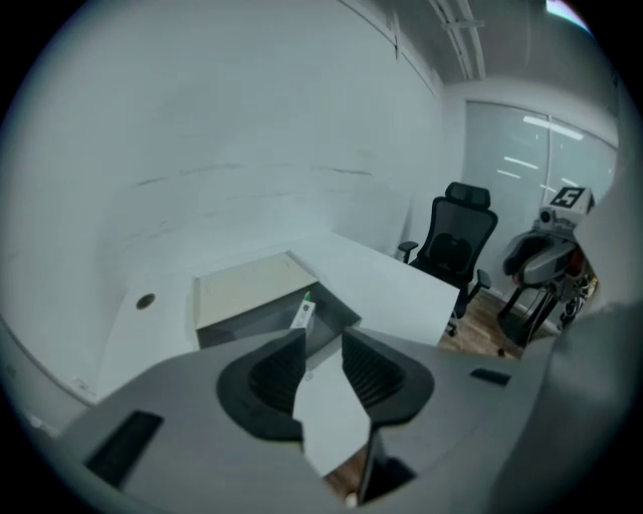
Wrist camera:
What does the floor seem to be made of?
Wood or wood-look planks

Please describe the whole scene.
A gripper with two black, ribbed fingers points towards a white table, where an open box has a small white and green item at its edge. A black office chair stands beyond the table, near a glass partition and some equipment with a black-and-white marker on it. The walls are white, with a few dark scuffs on the one behind the table.

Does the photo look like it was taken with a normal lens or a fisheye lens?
A fisheye lens

Compute the depth of the package located at (303, 314) in camera coordinates. (in centimetres) Roughly is fine. Digits only.
21

